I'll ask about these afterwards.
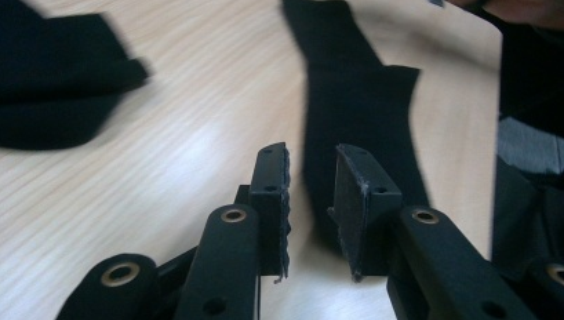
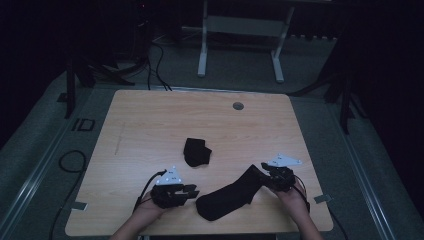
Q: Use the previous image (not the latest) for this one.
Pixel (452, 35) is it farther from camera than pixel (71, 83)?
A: Yes.
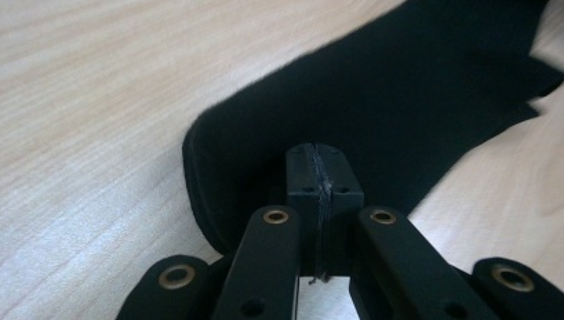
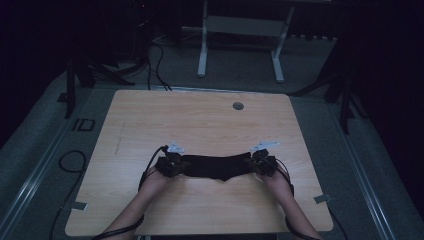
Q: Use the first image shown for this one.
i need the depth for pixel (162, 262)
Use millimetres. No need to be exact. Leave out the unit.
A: 127
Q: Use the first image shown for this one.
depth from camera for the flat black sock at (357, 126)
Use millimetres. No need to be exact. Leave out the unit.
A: 202
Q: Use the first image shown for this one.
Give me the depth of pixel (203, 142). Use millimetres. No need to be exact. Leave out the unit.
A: 170
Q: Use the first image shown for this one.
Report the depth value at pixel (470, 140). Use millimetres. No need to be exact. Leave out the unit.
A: 232
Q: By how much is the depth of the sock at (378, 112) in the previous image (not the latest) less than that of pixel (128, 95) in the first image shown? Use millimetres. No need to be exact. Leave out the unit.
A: 40
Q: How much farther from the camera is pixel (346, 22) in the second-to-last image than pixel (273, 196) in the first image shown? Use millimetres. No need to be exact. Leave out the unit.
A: 92
